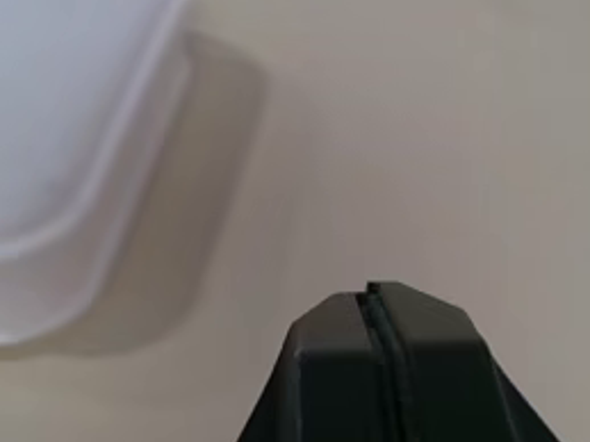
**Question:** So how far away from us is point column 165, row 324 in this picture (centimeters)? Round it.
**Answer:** 14 cm

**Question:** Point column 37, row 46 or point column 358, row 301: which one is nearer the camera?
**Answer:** Point column 358, row 301

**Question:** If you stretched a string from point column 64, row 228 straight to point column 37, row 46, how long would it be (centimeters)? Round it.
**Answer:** 3 cm

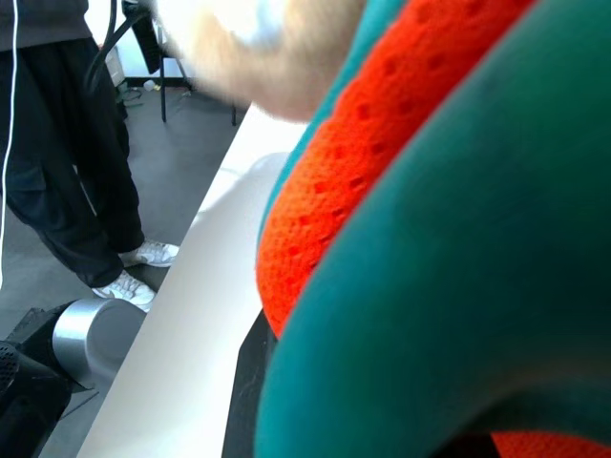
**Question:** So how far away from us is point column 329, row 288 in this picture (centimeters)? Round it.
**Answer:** 6 cm

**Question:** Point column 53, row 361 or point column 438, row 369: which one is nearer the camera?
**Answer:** Point column 438, row 369

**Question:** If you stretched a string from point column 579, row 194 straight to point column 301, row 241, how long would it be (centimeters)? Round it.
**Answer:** 4 cm

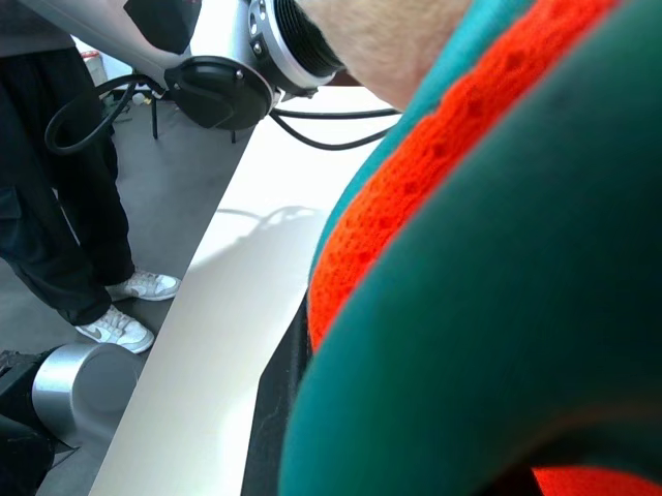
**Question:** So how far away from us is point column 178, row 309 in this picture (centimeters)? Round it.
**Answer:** 31 cm

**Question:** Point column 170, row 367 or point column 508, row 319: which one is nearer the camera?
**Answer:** Point column 508, row 319

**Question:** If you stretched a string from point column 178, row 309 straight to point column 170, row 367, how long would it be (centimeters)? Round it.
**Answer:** 5 cm

